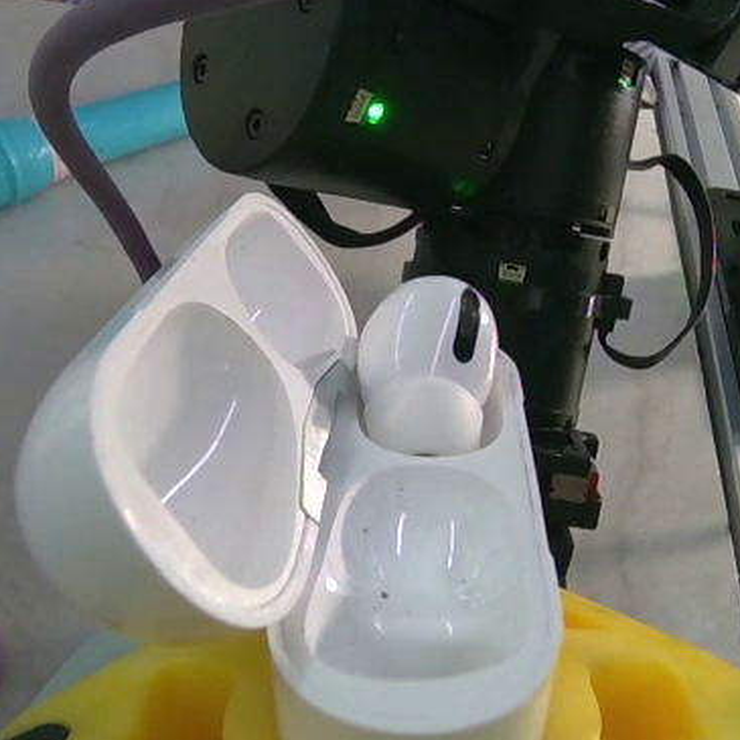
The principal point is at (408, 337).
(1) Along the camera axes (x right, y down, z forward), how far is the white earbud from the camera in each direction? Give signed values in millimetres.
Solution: (2, 2, 91)
